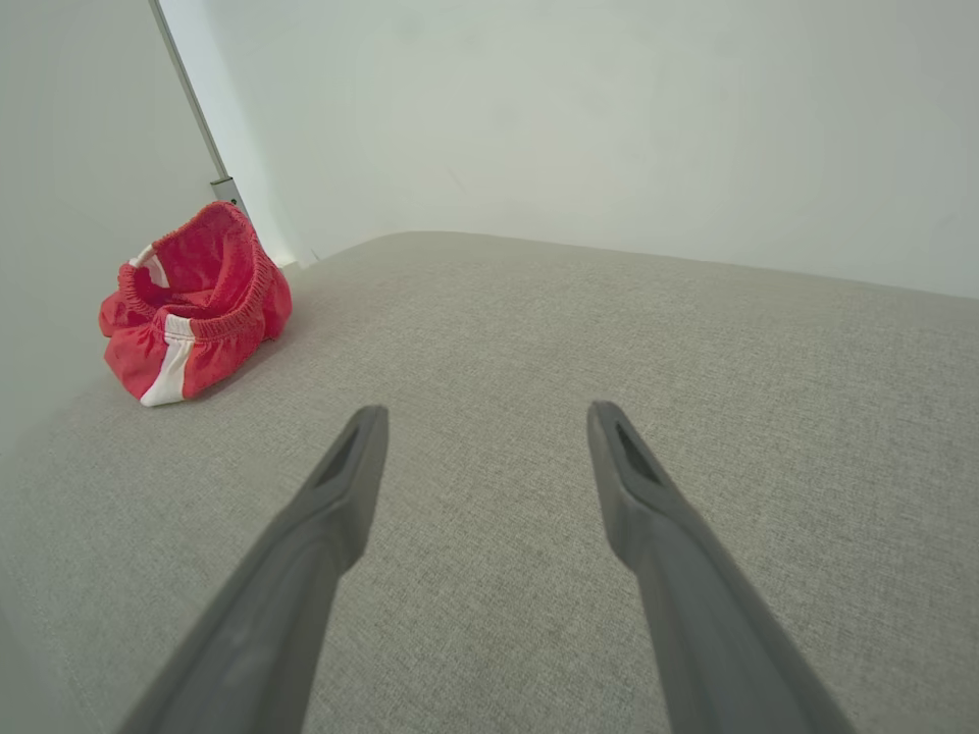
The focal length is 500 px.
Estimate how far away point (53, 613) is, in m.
0.250
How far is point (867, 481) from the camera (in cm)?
19.9
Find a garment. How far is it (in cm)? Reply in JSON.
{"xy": [199, 304], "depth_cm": 37.2}
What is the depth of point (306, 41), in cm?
75.6
